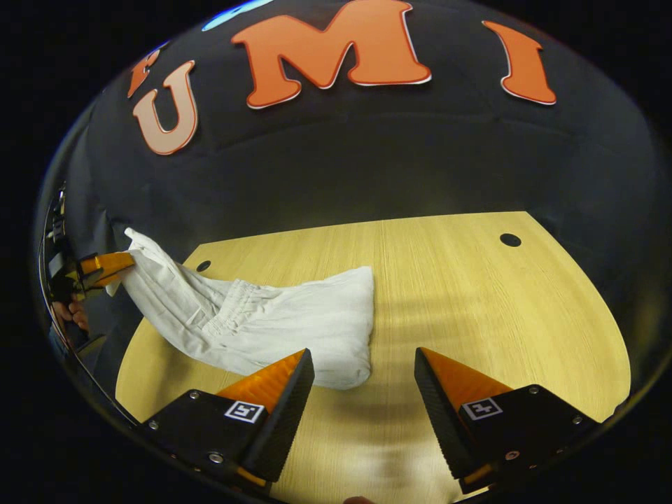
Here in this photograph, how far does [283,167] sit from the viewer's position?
499 millimetres

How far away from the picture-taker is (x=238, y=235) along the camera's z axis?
0.700 m

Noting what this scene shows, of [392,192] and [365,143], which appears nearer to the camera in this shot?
[365,143]

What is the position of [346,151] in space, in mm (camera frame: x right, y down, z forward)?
(18, -253, 454)

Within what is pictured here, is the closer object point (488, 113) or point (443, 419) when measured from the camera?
point (443, 419)

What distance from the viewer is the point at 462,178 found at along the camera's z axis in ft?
1.496

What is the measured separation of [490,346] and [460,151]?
45.2 cm

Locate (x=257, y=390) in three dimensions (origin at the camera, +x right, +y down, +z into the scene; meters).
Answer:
(-0.044, 0.082, 0.092)

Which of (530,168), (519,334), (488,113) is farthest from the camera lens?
(530,168)

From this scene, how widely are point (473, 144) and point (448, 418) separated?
544 mm

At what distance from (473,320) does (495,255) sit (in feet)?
0.645

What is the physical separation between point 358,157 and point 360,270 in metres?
0.283

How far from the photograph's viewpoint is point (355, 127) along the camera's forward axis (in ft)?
1.324

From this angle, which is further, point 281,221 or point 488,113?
point 281,221

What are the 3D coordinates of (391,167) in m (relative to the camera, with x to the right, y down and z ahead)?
(0.124, -0.221, 0.471)

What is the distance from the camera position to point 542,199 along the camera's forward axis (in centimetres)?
42.7

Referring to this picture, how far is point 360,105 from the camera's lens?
14.26 inches

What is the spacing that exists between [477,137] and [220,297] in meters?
0.692

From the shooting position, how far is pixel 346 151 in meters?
0.454

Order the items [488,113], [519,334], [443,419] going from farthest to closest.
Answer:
[488,113], [519,334], [443,419]

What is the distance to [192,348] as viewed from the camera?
33.4 cm

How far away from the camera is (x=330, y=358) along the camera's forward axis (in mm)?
269

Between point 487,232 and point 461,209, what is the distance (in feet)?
0.355
